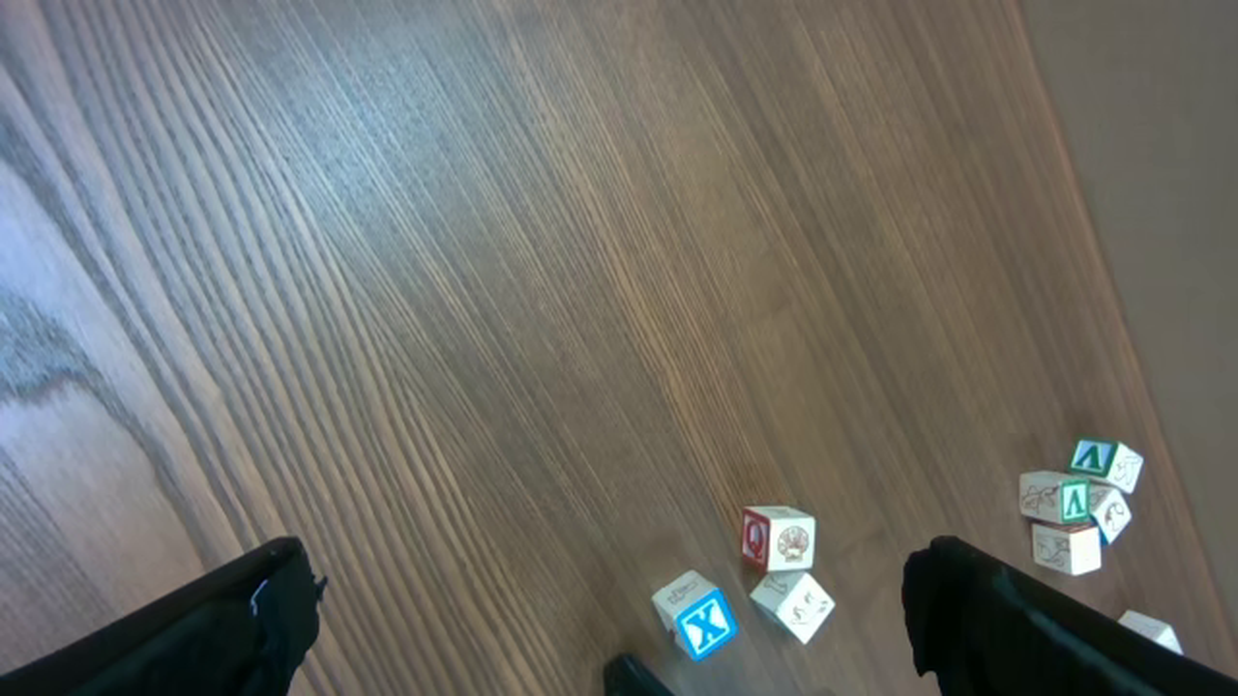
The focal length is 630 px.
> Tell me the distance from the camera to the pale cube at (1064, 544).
439 millimeters
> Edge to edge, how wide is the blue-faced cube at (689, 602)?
34 millimeters
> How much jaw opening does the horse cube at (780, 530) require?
39 millimeters
